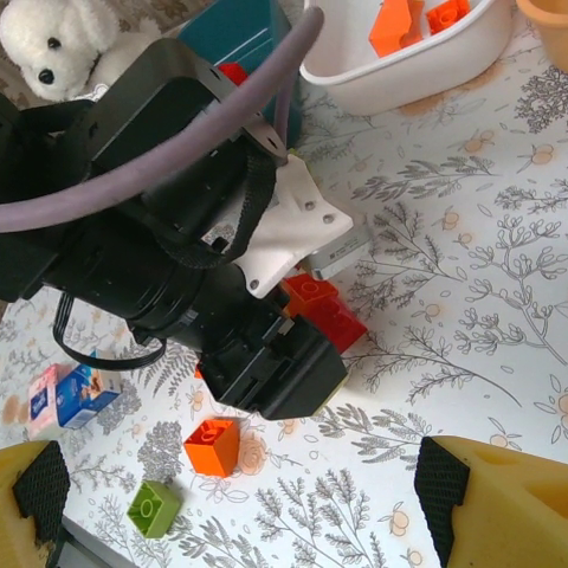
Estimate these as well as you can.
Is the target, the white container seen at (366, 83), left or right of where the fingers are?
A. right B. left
A.
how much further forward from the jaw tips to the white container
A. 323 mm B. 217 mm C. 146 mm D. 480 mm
A.
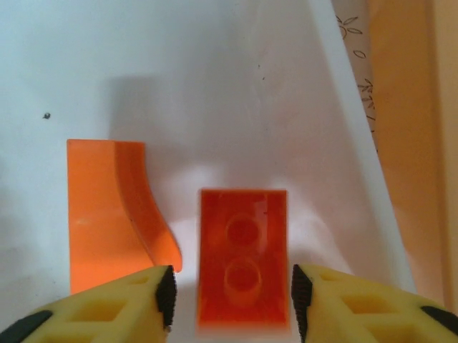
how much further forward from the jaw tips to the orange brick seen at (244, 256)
19 mm
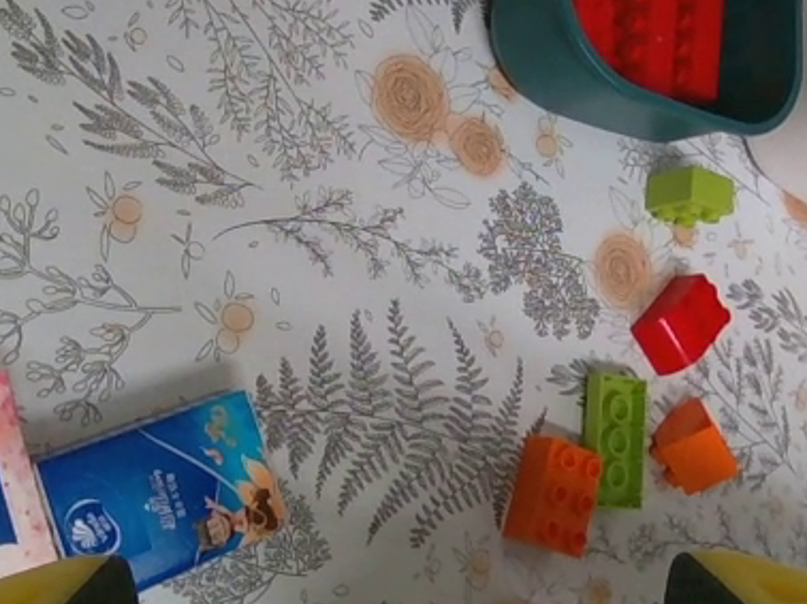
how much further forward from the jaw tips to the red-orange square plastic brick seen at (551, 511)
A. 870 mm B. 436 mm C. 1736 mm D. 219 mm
D.
